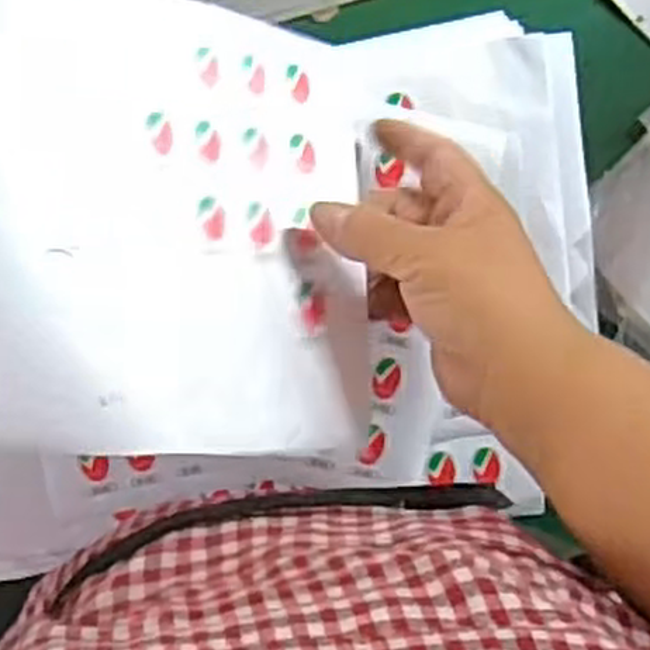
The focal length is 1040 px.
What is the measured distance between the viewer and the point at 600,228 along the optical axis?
0.505 m

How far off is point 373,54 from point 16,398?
231mm

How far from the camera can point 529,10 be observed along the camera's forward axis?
488 mm

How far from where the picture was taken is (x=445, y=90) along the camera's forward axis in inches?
19.10

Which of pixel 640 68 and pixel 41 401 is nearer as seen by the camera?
pixel 41 401

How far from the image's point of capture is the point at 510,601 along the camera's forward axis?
31.8 cm

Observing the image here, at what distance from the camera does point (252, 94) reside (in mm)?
435

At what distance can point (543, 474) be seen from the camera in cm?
38.8

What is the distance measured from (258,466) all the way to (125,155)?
18.3 cm

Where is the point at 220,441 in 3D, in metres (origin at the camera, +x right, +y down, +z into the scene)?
(-0.039, 0.043, 0.390)

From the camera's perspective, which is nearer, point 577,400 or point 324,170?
point 577,400

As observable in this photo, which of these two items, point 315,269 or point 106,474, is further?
point 106,474

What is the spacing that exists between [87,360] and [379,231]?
0.121 metres

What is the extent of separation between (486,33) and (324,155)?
0.106 m

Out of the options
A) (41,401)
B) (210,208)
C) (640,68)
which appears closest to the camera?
(41,401)

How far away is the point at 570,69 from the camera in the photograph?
489 millimetres

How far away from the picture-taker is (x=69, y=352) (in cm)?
36.8

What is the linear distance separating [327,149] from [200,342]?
109mm

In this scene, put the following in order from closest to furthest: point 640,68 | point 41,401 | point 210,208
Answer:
point 41,401 → point 210,208 → point 640,68

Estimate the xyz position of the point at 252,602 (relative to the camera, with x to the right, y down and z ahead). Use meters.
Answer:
(-0.024, 0.089, 0.342)

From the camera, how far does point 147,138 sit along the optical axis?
403 millimetres

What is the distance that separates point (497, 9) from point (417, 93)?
5.7 cm

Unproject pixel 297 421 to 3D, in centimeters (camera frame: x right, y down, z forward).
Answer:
(-1.1, 3.8, 41.5)
